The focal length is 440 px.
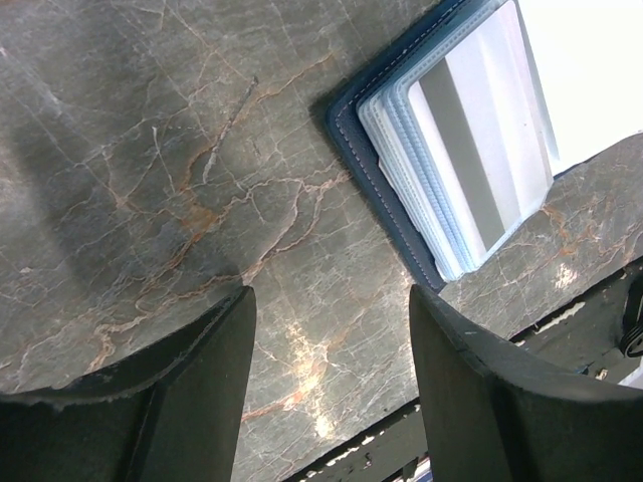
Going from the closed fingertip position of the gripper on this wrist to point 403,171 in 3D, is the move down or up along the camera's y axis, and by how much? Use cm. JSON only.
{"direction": "up", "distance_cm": 4.3}

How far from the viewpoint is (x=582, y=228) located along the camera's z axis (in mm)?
244

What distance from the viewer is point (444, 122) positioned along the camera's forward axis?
14.8 centimetres

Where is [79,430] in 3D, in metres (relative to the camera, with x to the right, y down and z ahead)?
(-0.027, 0.021, 0.049)

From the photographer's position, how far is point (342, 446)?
0.703 feet

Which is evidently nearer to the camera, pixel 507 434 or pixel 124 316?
pixel 507 434

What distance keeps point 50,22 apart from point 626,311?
0.369 m

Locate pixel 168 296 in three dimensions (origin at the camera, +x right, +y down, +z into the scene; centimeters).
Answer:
(-5.0, 1.8, 14.3)

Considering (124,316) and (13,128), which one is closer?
(13,128)

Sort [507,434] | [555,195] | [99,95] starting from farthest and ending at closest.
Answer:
[555,195], [99,95], [507,434]

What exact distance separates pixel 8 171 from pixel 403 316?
0.156m

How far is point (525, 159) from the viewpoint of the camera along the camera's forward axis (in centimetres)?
17.4

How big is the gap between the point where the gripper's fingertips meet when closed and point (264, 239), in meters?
0.030

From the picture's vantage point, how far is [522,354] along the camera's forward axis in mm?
88

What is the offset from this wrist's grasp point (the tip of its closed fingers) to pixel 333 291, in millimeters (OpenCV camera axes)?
(2, 1, 25)

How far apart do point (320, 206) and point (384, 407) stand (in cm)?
11.8

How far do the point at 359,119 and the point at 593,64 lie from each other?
0.098 metres

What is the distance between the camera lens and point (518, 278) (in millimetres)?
232

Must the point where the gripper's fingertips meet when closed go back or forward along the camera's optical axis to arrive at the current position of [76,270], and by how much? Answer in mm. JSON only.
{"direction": "back", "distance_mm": 22}

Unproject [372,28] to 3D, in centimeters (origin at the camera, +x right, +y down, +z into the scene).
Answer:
(1.7, -7.0, 14.2)

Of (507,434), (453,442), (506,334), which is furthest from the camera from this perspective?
(506,334)

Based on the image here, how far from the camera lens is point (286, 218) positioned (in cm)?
15.3

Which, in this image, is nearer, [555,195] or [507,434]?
[507,434]

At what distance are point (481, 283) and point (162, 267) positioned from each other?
0.507 ft

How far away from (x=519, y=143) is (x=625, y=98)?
0.162 ft

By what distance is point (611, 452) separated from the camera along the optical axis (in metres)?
0.045

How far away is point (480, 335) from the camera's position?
97mm
